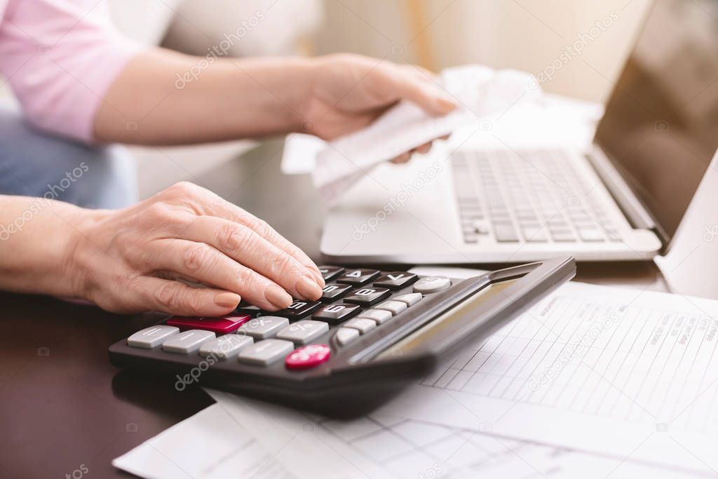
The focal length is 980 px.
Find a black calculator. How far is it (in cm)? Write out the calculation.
Pixel: (342, 336)
Opposite edges: (116, 365), (572, 275)
Size in the image = sqrt((572 - 116)^2 + (365 - 275)^2) = 465 px
Actual size ≈ 18.1 cm
Depth = focal length * actual size / size in the image = 980 * 18.1 / 465 = 38.1 cm
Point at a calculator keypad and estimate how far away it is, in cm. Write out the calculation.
Pixel: (294, 321)
Opposite edges: (130, 344), (449, 287)
Size in the image = sqrt((449 - 130)^2 + (344 - 287)^2) = 324 px
Actual size ≈ 13.1 cm
Depth = focal length * actual size / size in the image = 980 * 13.1 / 324 = 39.6 cm
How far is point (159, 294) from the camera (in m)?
0.423
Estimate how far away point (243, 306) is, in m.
0.417
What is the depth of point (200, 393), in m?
0.382
